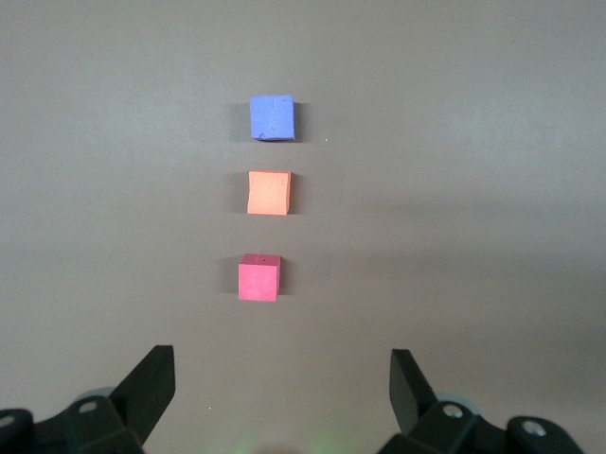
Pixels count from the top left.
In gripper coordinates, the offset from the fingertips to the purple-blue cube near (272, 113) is 4 cm left, 20 cm up and 38 cm forward.
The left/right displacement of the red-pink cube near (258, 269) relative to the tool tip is 6 cm left.
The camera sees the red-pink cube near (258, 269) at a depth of 57 cm.
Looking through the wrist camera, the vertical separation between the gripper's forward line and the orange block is 9 cm up.
